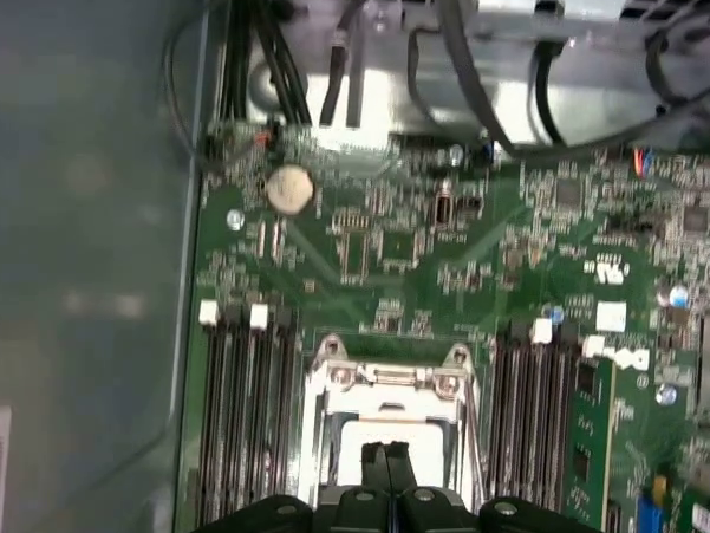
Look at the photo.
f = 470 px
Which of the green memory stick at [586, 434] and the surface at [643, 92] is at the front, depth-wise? In the comparison between the green memory stick at [586, 434] and the surface at [643, 92], the closer to the camera is the green memory stick at [586, 434].
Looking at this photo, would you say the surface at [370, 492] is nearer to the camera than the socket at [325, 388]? yes
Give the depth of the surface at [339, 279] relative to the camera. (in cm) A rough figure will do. From the lens, the surface at [339, 279] is about 21 cm away.
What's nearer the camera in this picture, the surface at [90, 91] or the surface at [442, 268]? In the comparison between the surface at [90, 91] and the surface at [442, 268], the closer to the camera is the surface at [90, 91].
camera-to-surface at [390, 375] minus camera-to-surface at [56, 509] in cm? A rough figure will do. The distance from the camera to the surface at [390, 375] exceeds that to the surface at [56, 509] by 8 cm.
